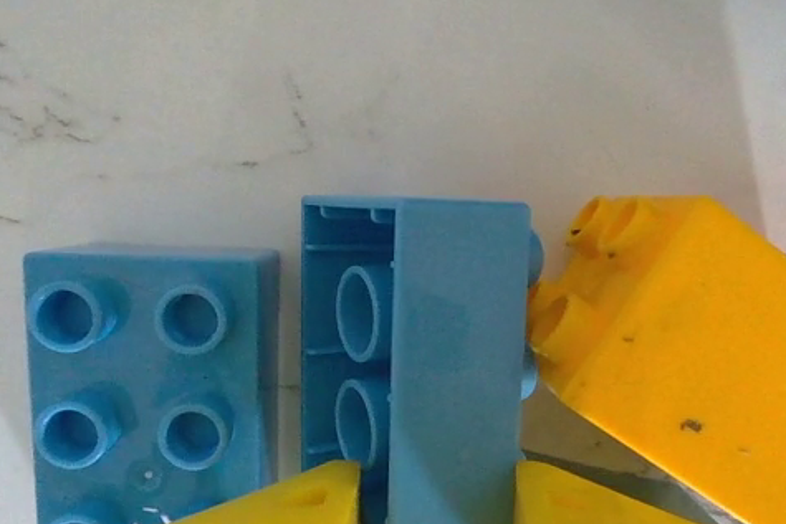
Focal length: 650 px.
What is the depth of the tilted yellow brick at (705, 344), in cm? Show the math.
Real size: about 3.2 cm
Endpoints: (628, 447), (778, 250)
Apparent size = sqrt((778 - 628)^2 + (447 - 250)^2) = 248 px
Depth = focal length * real size / apparent size = 650 * 3.2 / 248 = 8.4 cm
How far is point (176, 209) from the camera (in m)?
0.105
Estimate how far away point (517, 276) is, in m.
0.083
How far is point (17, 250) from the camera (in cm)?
10.5
